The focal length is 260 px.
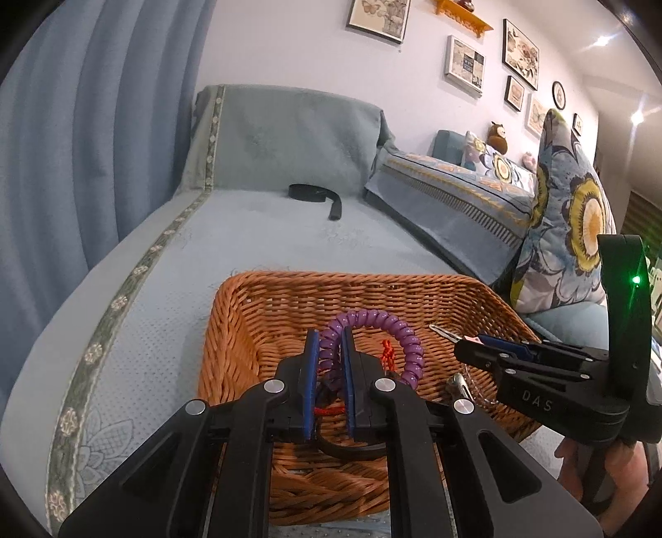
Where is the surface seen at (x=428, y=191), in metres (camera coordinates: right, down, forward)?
(0.288, -0.243, 0.685)

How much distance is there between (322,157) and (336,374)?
96.2 cm

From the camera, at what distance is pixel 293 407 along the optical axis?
7.3 centimetres

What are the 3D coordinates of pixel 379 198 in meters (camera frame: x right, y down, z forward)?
(0.184, -0.285, 0.920)

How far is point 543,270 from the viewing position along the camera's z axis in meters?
0.319

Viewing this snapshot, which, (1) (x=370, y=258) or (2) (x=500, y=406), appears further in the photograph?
(1) (x=370, y=258)

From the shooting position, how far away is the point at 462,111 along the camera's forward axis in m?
1.124

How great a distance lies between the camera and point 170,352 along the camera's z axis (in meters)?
0.196

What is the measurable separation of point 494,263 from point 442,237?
0.169 meters

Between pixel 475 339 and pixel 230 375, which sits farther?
pixel 475 339

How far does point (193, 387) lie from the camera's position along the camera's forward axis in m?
0.171

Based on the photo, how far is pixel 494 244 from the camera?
45.1cm

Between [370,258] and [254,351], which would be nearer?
[254,351]

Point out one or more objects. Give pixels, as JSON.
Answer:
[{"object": "purple coil bracelet", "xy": [383, 327]}]

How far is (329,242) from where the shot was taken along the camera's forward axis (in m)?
0.491

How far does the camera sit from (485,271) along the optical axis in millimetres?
457

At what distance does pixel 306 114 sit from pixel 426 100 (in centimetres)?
70.6

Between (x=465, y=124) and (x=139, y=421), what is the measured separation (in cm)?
173.5
